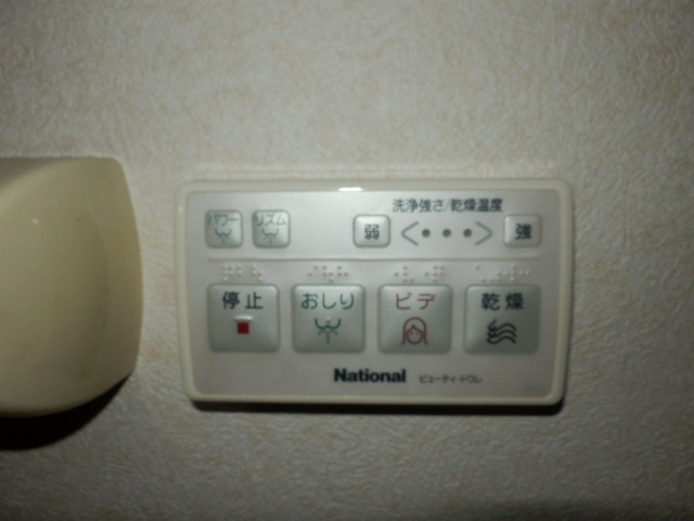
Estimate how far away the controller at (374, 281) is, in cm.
18.6
